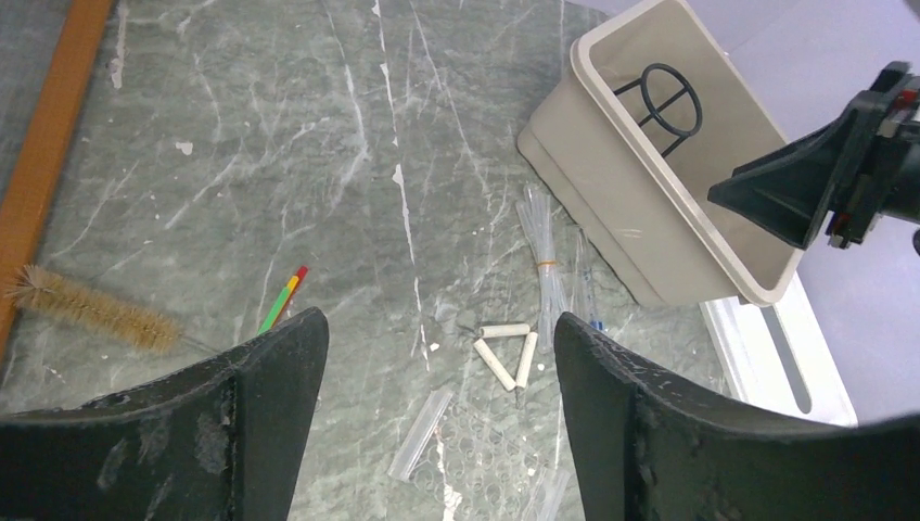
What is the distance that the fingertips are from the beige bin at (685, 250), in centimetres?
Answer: ~34.9 centimetres.
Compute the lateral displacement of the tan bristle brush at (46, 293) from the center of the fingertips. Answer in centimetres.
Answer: Left by 25.0 centimetres.
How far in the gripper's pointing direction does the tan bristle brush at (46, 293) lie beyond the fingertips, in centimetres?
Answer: ~8.3 centimetres.
